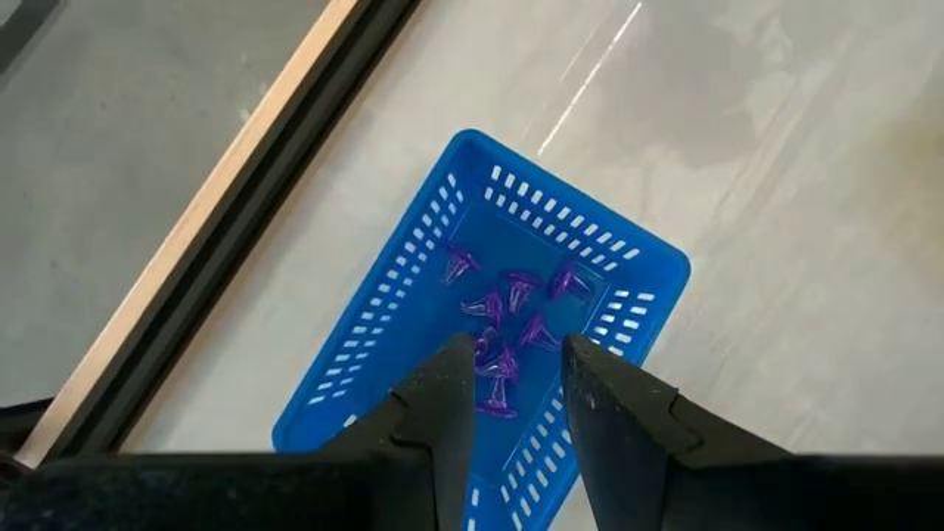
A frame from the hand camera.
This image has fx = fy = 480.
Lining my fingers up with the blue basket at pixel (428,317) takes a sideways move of 0.035 m left.
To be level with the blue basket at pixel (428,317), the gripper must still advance 0.125 m.
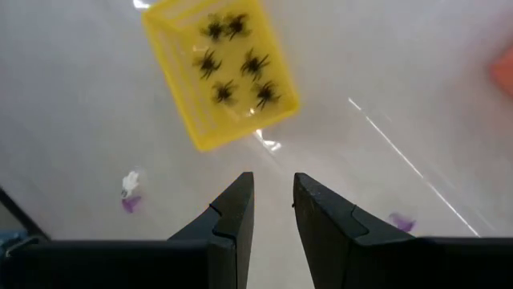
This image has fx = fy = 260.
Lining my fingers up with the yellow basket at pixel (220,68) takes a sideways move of 0.050 m left.
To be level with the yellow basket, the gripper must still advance 0.216 m.
